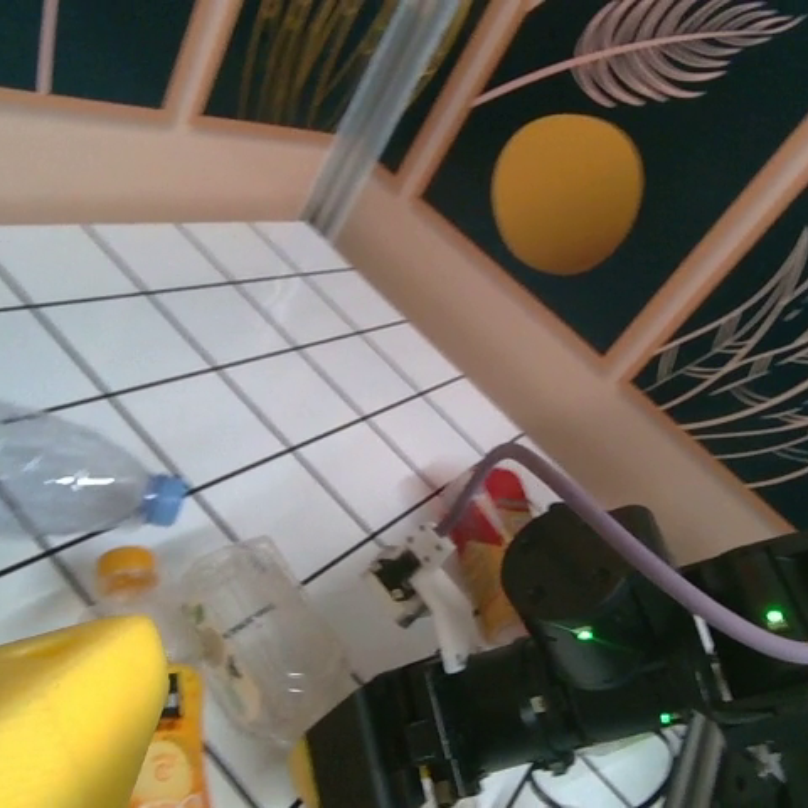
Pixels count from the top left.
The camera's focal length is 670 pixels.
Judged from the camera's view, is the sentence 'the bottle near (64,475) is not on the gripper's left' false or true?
False.
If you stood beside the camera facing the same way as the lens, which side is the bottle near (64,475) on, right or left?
Left.
